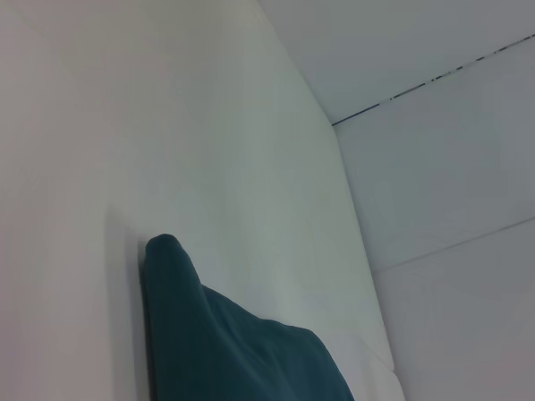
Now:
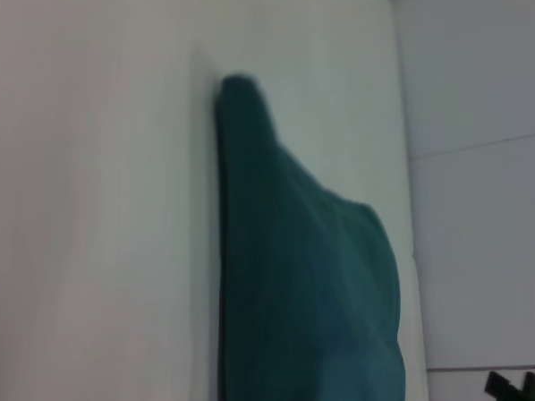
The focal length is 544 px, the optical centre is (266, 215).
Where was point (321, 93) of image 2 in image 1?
[272, 245]
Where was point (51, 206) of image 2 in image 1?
out of view
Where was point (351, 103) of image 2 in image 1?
[304, 243]
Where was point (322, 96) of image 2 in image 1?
[274, 248]
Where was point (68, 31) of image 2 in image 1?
[26, 287]
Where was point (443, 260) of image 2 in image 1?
[424, 372]
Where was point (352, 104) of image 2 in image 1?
[305, 243]
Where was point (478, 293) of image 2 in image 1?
[464, 400]
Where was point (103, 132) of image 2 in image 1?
[64, 368]
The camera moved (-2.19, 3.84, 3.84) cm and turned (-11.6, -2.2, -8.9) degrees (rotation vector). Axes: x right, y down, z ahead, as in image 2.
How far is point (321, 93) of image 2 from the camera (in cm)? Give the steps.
Same point in image 1: (272, 245)
Lens distortion: small
Corrected for the turn = (272, 245) rotated by (11.6, 2.2, 8.9) degrees = (297, 137)
Disparity in y = 137 - 93 = 44 px
Pixels from centre = 137 - 215 = -78 px
Depth = (focal length * move down - pixels from centre * move ahead) / disparity = (544 * 3.84 - (-78) * 3.84) / 44 = (2088.96 - (-299.52)) / 44 = 2388.48 / 44 = 54.3 cm
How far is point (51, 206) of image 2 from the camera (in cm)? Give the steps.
Same point in image 1: out of view, so can't triangulate
Depth by eye: about 19.7 cm
